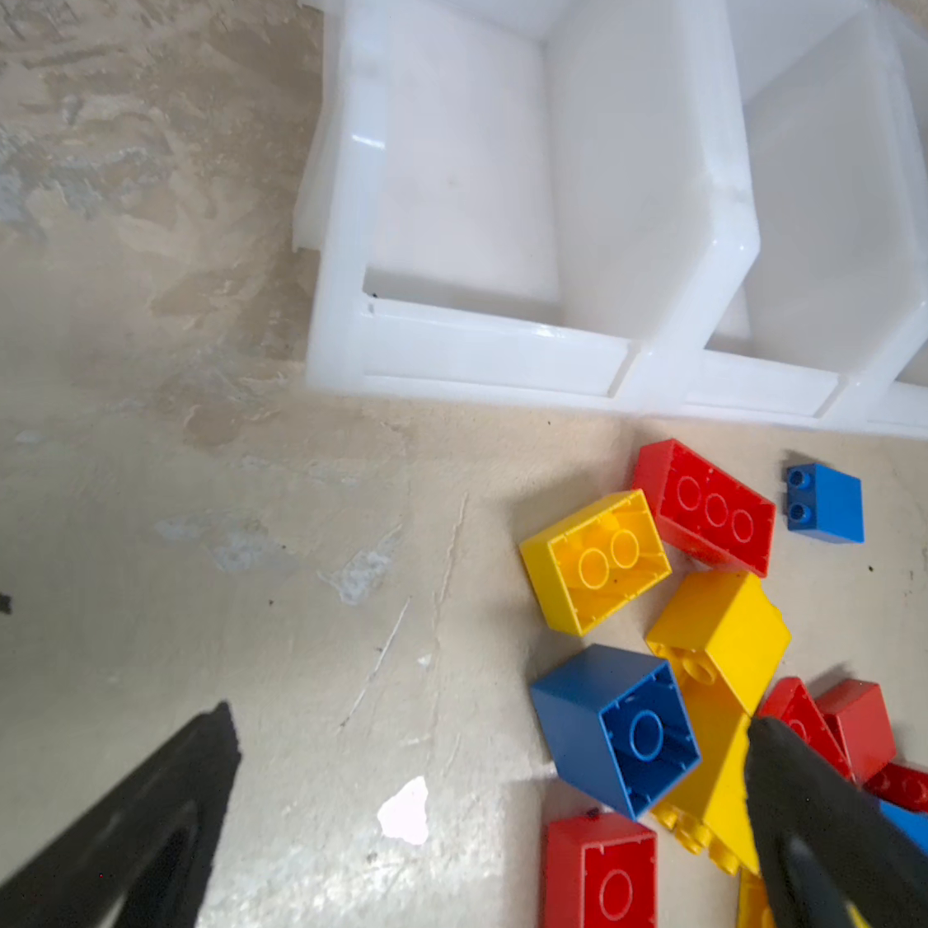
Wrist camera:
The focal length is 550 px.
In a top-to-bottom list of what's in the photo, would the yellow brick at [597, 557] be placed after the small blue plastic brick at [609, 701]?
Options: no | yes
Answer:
no
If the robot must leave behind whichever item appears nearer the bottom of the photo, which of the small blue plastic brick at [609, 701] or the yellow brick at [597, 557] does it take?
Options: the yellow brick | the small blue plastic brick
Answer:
the yellow brick
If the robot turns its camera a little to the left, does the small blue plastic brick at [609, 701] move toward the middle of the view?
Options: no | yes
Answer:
no
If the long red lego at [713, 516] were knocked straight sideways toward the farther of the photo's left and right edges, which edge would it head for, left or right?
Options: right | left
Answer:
left
